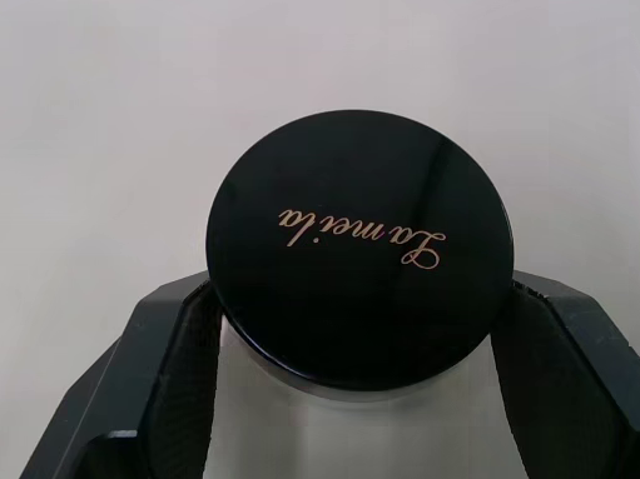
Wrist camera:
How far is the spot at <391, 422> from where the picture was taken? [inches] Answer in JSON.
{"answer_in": 4.2}
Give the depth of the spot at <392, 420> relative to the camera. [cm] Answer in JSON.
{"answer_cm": 10.6}
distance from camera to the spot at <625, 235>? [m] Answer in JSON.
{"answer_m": 0.131}
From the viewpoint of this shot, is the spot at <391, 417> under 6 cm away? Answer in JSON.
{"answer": false}
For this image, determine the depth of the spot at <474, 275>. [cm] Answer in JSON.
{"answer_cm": 7.9}
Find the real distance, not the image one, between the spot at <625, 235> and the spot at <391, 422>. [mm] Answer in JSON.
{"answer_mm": 81}
